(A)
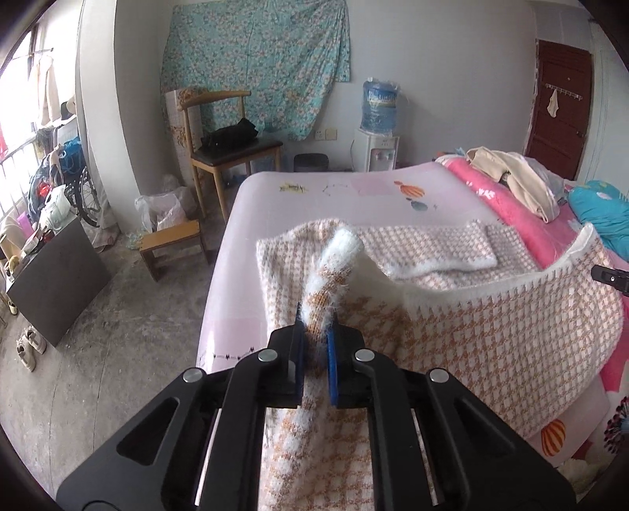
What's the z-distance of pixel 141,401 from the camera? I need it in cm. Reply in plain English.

In this image, the depth of pixel 141,401 is roughly 53.3 centimeters.

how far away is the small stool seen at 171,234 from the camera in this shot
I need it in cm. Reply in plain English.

The scene depth at the small stool seen at 171,234 is 90.7 centimeters.

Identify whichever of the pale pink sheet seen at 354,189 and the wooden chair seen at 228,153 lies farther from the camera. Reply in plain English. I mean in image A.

Of the two, the pale pink sheet seen at 354,189 and the wooden chair seen at 228,153, the farther is the wooden chair.

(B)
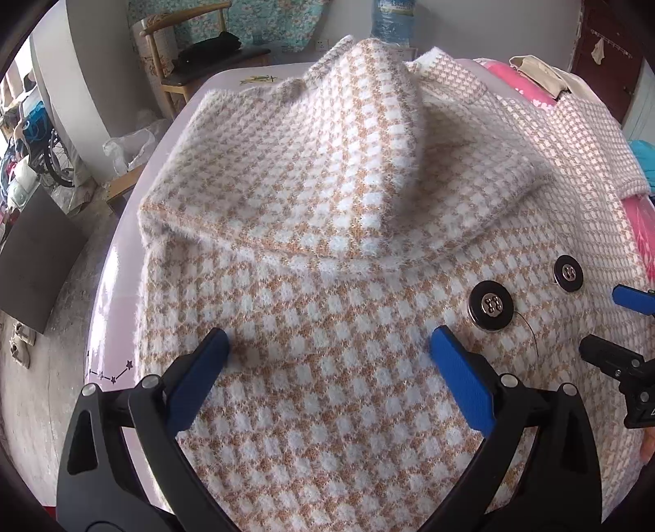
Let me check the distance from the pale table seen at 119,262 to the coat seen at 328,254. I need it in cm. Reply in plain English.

The actual distance between the pale table seen at 119,262 and the coat seen at 328,254 is close to 15.7 centimeters.

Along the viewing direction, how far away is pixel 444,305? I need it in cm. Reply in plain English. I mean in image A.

The distance between the camera and pixel 444,305 comes out to 13.7 centimeters.

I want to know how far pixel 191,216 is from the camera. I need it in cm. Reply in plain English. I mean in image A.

The z-distance from the camera to pixel 191,216 is 131.3 centimeters.

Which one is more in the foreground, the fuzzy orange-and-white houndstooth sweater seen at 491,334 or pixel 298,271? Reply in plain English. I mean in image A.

Out of the fuzzy orange-and-white houndstooth sweater seen at 491,334 and pixel 298,271, closest to the camera is the fuzzy orange-and-white houndstooth sweater seen at 491,334.

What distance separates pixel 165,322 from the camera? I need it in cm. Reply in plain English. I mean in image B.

Pixel 165,322 sits 10.7 centimeters from the camera.

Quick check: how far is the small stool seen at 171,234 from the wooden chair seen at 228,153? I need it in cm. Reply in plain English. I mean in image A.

The distance of the small stool seen at 171,234 from the wooden chair seen at 228,153 is about 44.5 centimeters.

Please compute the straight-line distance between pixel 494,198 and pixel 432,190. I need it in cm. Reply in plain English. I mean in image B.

From pixel 494,198 to pixel 432,190 it is 4.4 centimeters.

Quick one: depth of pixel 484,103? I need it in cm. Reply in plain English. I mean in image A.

The scene depth at pixel 484,103 is 153.1 centimeters.

